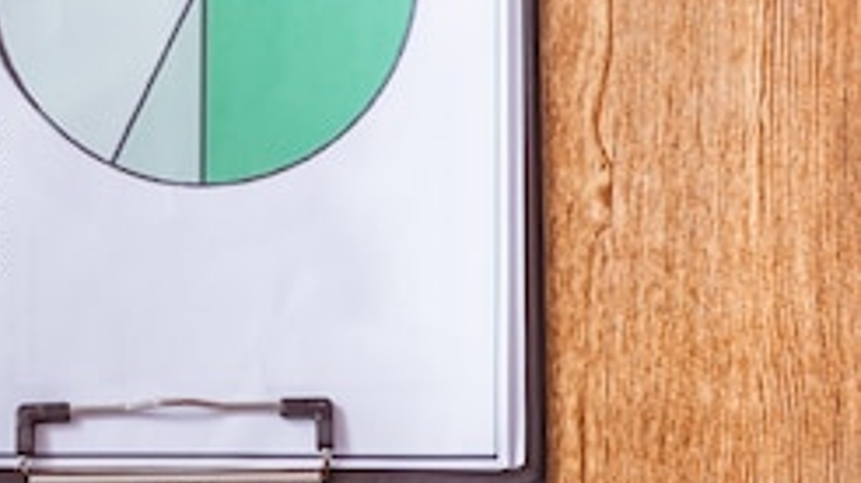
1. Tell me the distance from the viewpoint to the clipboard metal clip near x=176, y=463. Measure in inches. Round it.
Approximately 39 inches.
